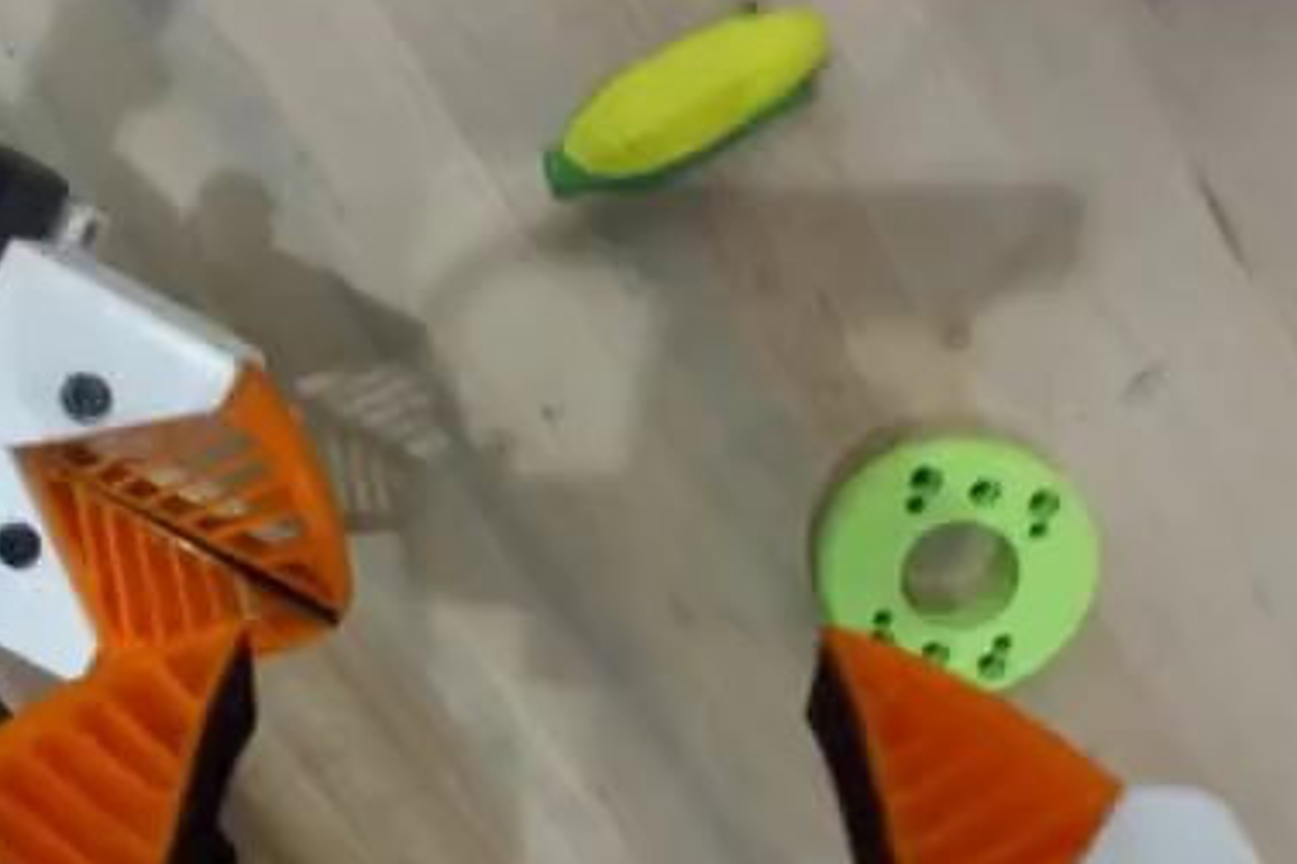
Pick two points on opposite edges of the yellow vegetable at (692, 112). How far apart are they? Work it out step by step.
Real size ≈ 3.4 cm
Edge pixels: (657, 51), (715, 153)
Size in the image = √((715 − 657)² + (153 − 51)²) = 117 px
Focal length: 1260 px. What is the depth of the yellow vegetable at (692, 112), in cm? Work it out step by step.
Depth = focal length × real size ÷ size in the image = 1260 × 3.4 ÷ 117 = 36.6 cm
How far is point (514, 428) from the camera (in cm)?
43.3
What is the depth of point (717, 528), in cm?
43.7
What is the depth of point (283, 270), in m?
0.425
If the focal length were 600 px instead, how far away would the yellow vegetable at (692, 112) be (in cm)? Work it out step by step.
Depth = focal length × real size ÷ size in the image = 600 × 3.4 ÷ 117 = 17.4 cm
